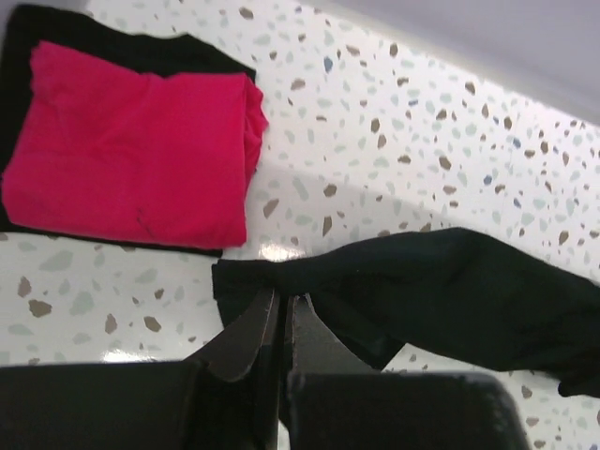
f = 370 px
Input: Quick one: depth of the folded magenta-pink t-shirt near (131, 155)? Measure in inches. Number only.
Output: 14
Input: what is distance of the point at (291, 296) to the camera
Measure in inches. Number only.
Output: 5
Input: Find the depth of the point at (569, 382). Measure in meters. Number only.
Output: 0.46
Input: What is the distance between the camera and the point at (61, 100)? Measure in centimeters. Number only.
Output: 35
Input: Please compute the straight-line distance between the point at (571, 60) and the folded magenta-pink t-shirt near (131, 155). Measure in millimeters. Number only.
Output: 605
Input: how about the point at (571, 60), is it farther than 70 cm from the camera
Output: No.
